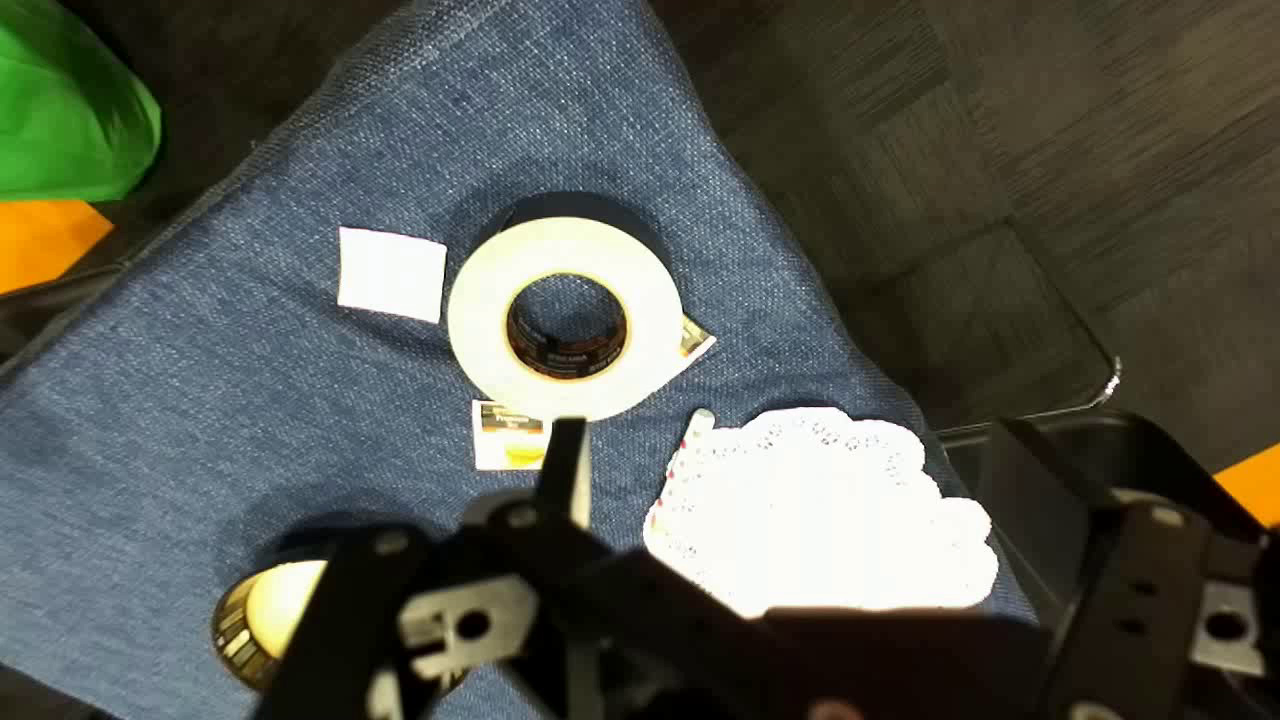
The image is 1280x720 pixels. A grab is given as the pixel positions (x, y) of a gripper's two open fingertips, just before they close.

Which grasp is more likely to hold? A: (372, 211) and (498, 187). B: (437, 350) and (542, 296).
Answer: B

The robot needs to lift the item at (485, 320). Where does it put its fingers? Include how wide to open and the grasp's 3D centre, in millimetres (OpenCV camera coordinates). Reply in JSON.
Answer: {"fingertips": [[605, 308], [691, 308]], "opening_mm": 56, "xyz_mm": [1, -35, 478]}

